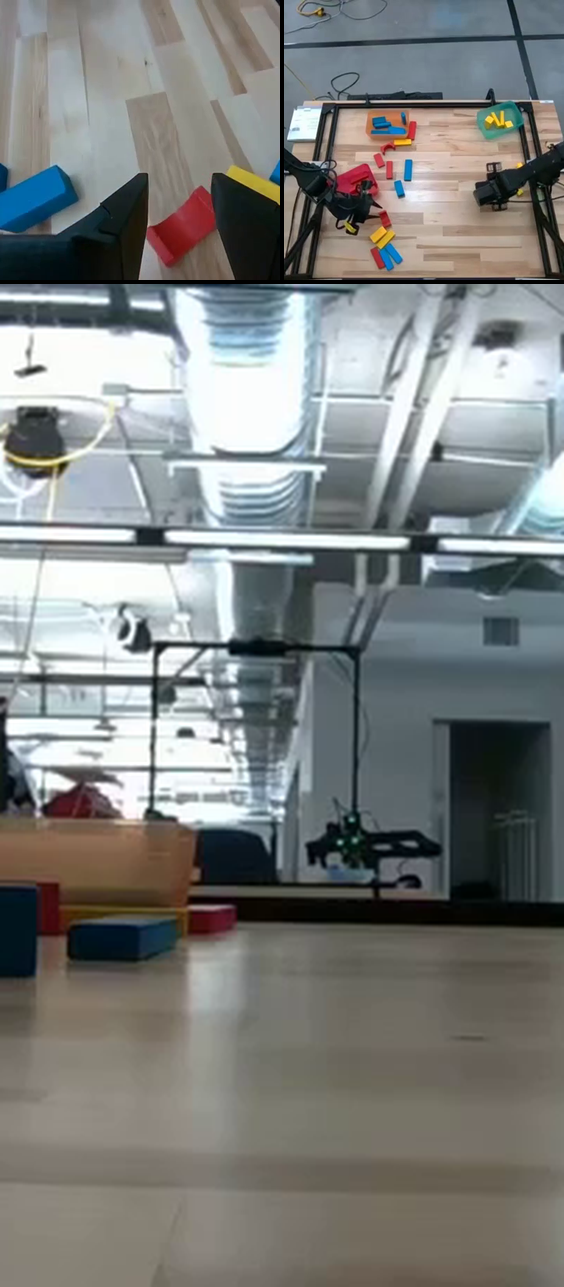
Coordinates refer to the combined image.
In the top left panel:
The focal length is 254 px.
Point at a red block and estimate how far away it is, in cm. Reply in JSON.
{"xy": [182, 225], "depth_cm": 20.7}
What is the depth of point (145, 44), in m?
0.324
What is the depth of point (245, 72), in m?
0.292
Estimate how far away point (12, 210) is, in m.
0.204
